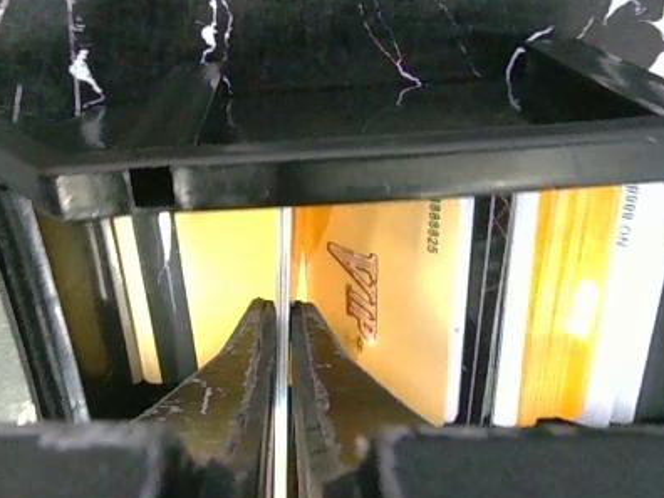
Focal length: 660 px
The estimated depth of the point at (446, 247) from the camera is 16.1 centimeters.
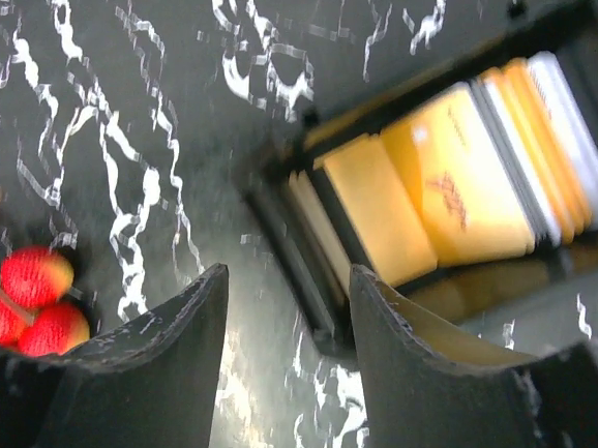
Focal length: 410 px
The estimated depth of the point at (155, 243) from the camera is 26.8 centimeters.
